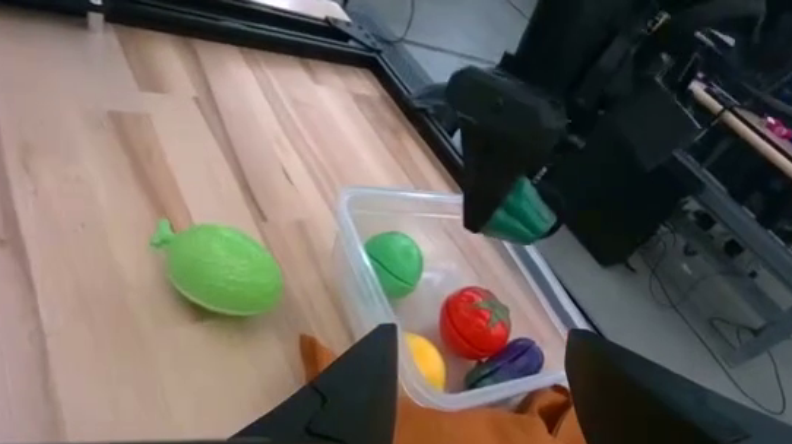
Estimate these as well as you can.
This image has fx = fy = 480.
**How much is the width of the light green fruit seen at (224,272)? Tell me briefly.**
About 6.8cm, judging by the image.

**Order the light green fruit seen at (224,272) and the small green ball seen at (393,250) by distance to the camera: which is closest? Answer in a sentence.**
The closer one is the light green fruit.

**Could you tell me how far apart the light green fruit seen at (224,272) and the small green ball seen at (393,250) really are? Answer in a sentence.**
I get 11.5cm.

